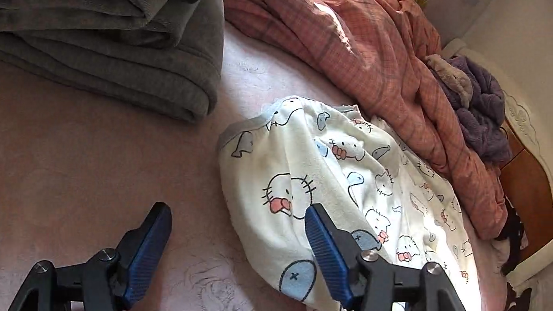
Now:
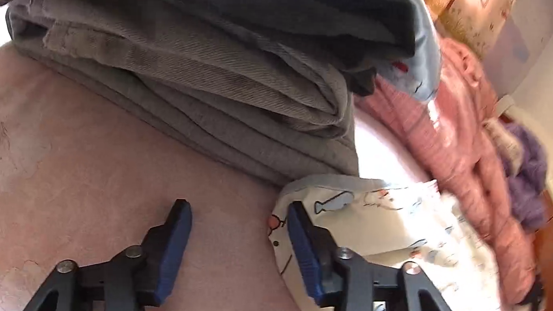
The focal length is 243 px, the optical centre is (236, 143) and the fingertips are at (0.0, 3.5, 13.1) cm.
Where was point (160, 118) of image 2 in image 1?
[41, 67]
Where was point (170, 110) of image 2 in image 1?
[45, 57]
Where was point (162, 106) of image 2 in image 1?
[38, 55]
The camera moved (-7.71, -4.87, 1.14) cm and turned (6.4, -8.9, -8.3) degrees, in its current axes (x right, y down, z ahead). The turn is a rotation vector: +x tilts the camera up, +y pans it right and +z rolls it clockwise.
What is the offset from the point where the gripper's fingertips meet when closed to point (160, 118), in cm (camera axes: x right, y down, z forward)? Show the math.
In image 1: (41, 67)
Lens distortion: too large to triangulate
Depth by eye ≈ 13.8 cm
Right of the camera ≈ -4.5 cm
Down from the camera ≈ -1.4 cm
From the fingertips = (right, down, depth) - fingertips = (-4.5, -1.4, 13.8) - (0.0, 3.5, 13.1) = (-4.5, -4.9, 0.7) cm
Between the fingers? no
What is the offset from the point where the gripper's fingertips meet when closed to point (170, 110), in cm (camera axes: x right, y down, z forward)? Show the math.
In image 1: (45, 57)
Lens distortion: too large to triangulate
Depth by eye ≈ 13.6 cm
Right of the camera ≈ -3.9 cm
Down from the camera ≈ -1.9 cm
From the fingertips = (right, down, depth) - fingertips = (-3.9, -1.9, 13.6) - (0.0, 3.5, 13.1) = (-3.9, -5.4, 0.5) cm
Between the fingers? no
